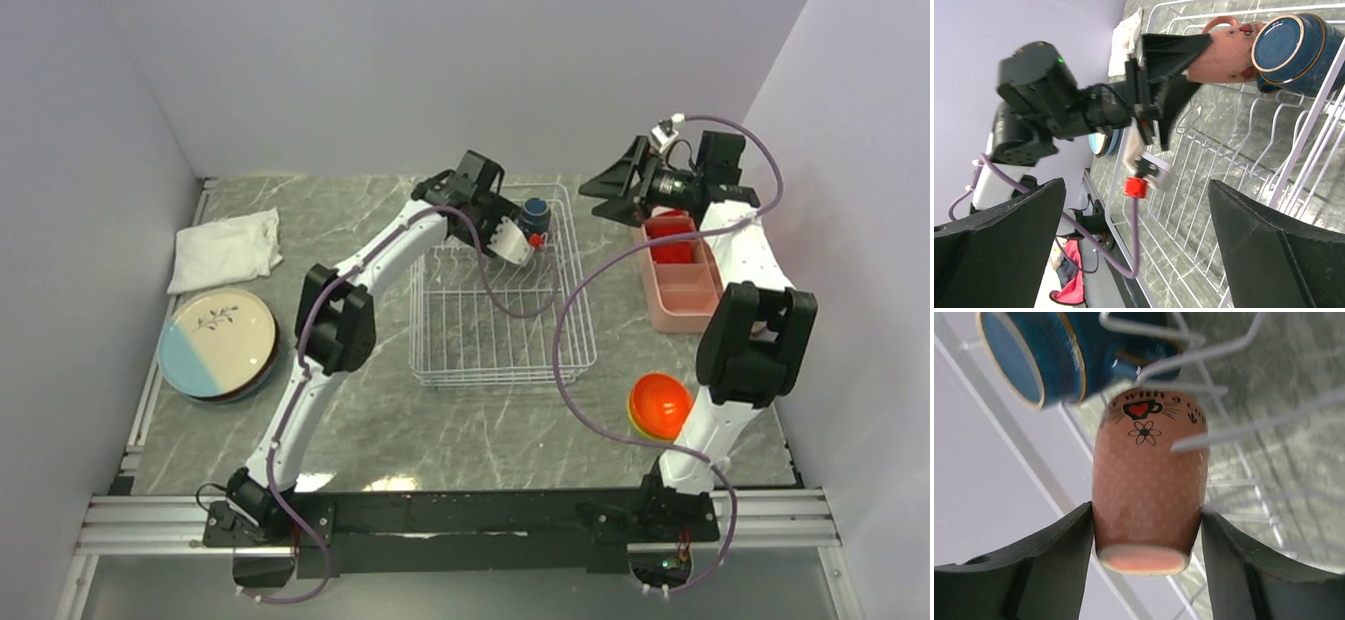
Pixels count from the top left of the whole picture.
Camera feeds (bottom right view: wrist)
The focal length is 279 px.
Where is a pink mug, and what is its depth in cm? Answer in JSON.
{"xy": [1151, 488], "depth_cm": 11.9}
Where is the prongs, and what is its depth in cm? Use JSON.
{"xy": [1154, 330], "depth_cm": 15.0}
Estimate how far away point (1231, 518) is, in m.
0.26
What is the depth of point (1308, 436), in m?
0.17
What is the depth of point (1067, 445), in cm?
34.0
